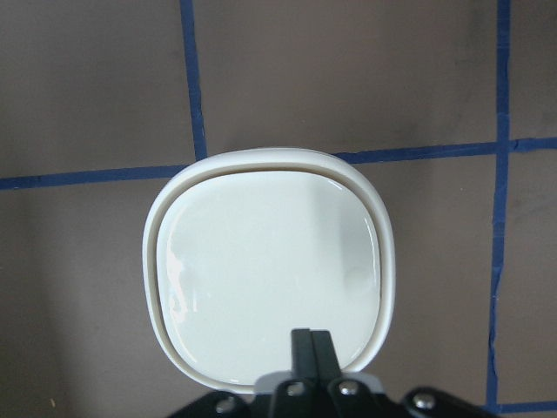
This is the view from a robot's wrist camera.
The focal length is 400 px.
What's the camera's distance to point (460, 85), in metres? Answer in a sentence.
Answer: Point (460, 85) sits 0.309 m from the camera.
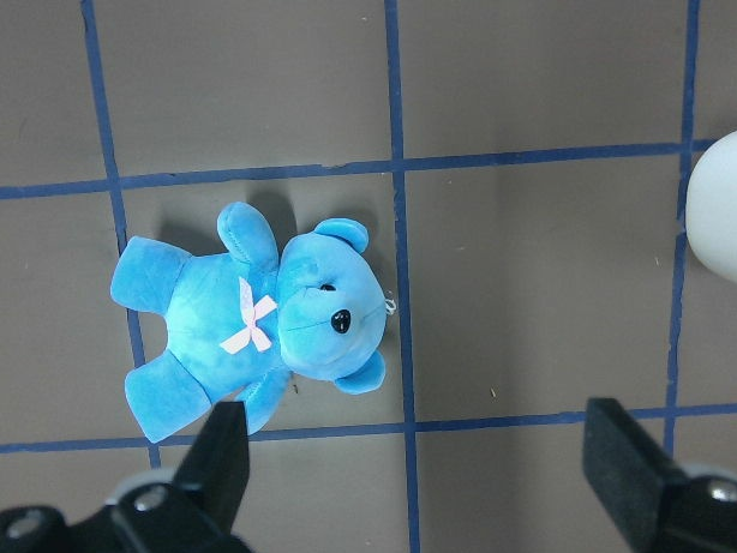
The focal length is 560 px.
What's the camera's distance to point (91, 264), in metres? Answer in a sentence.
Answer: Point (91, 264) sits 0.476 m from the camera.
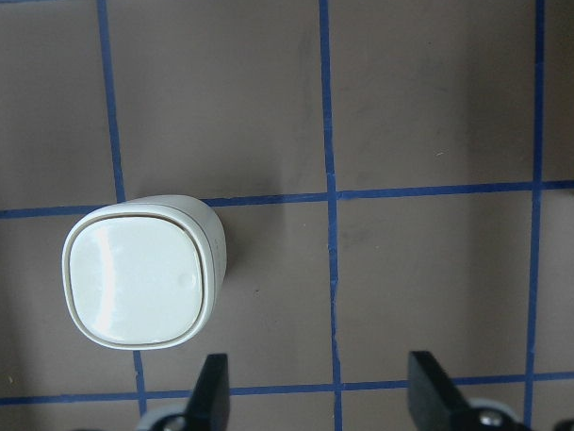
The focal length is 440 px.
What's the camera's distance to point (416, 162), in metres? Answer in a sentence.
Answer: Point (416, 162) sits 0.486 m from the camera.
